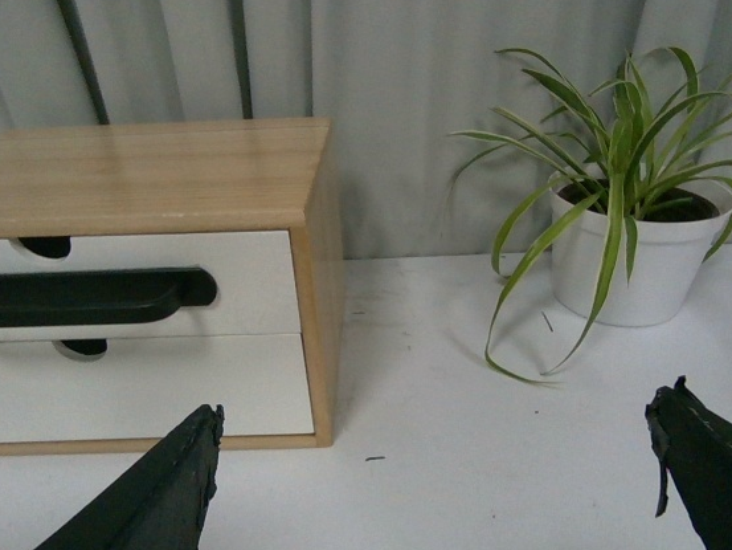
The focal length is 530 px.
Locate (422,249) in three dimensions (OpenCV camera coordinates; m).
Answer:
(0.078, -0.034, 0.723)

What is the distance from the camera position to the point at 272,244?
339mm

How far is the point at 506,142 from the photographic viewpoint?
634 mm

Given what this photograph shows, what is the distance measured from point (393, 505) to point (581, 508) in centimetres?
13.9

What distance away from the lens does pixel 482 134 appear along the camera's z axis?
583 millimetres

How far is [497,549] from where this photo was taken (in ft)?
1.16

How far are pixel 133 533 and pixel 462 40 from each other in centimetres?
60.1

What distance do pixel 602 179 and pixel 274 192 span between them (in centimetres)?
40.3

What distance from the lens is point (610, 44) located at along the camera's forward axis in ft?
1.94

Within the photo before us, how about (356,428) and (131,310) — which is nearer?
(131,310)

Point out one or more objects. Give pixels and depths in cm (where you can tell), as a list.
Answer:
- cabinet [323, 284]
- handle [80, 297]: 33.6 cm

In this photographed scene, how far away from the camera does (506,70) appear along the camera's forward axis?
1.960 feet

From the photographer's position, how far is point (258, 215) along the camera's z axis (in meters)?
0.33

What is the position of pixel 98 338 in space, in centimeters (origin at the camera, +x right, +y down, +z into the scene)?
(-19.0, 4.5, 37.4)

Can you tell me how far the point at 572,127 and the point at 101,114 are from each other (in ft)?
1.81

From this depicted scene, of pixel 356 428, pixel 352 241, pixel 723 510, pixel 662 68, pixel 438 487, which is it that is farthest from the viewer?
pixel 352 241

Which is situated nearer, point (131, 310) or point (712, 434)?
point (712, 434)

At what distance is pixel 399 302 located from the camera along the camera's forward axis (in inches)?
25.06
